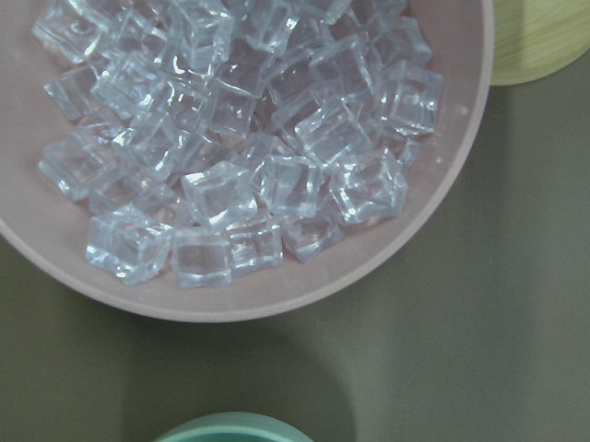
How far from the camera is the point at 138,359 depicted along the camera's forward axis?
255 millimetres

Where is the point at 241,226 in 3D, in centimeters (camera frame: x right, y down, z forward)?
(-2.4, 0.3, 18.8)

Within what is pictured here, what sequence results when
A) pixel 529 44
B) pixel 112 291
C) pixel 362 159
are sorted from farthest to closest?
pixel 529 44 > pixel 362 159 > pixel 112 291

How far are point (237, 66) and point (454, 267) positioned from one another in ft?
0.549

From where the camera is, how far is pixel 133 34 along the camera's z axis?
20.0 cm

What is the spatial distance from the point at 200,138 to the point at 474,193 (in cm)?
16.1

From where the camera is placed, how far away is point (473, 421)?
0.257 meters

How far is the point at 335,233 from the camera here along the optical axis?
180 millimetres

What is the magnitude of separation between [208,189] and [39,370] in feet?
0.553

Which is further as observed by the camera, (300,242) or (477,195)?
(477,195)

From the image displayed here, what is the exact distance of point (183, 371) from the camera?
256mm

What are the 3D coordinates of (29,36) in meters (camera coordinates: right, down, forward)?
(-0.119, -0.082, 0.189)

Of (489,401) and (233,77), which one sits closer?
(233,77)

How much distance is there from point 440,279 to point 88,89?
0.215 metres

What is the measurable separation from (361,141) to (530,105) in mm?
133

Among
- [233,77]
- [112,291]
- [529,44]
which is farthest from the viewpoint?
[529,44]

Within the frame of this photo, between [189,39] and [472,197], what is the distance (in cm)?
17.9

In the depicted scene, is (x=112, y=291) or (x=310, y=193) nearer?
(x=112, y=291)

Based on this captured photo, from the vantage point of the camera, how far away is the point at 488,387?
257 millimetres

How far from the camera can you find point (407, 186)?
170 mm

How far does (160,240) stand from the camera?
17.8 centimetres

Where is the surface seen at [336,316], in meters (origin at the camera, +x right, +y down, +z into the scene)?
(0.024, 0.058, 0.256)

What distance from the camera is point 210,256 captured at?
0.182 meters
